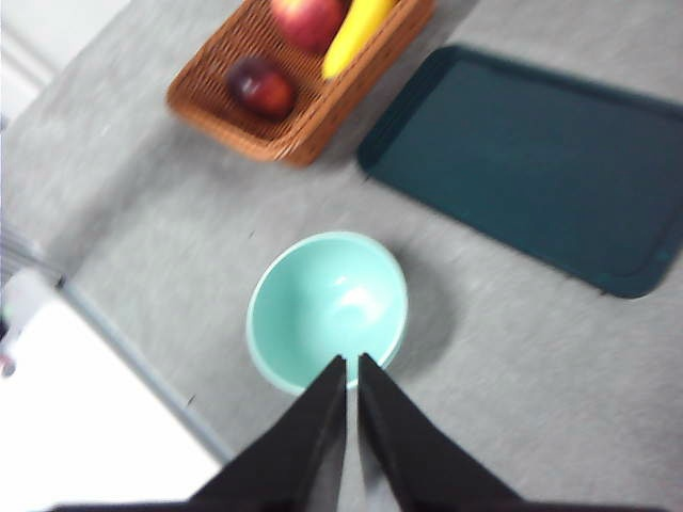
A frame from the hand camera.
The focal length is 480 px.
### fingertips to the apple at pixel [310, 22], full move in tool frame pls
The gripper should go 1.6 in left, 4.5 in up and 17.0 in forward.

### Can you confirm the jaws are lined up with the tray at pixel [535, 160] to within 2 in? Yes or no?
no

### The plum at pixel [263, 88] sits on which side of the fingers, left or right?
left

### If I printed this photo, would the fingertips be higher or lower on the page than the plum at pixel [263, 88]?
In the photo, the fingertips appear lower than the plum at pixel [263, 88].

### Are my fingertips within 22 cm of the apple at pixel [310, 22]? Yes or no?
no

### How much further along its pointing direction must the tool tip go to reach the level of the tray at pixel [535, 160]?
About 11.3 in, forward only.

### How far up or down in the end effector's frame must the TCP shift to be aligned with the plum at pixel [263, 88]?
For the arm to point straight at the plum at pixel [263, 88], its up/down shift in the gripper's frame is 2.1 in up.

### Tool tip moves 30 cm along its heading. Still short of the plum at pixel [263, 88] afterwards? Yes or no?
yes

